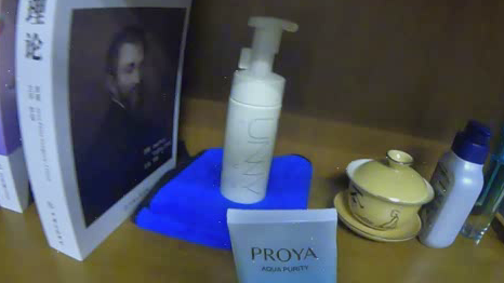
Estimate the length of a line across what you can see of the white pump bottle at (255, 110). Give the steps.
True size ≈ 4.1 cm
Endpoints: (227, 105), (279, 115)
Apparent size = √((279 − 227)² + (115 − 105)²) = 53 px
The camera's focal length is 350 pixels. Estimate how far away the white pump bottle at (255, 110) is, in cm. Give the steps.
Depth = focal length × true size ÷ apparent size = 350 × 4.1 ÷ 53 = 27.1 cm
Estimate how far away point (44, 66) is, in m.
0.141
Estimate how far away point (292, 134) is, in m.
0.382
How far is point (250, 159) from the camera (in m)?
0.281
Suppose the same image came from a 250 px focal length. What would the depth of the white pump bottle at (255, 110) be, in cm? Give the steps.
Depth = focal length × true size ÷ apparent size = 250 × 4.1 ÷ 53 = 19.3 cm
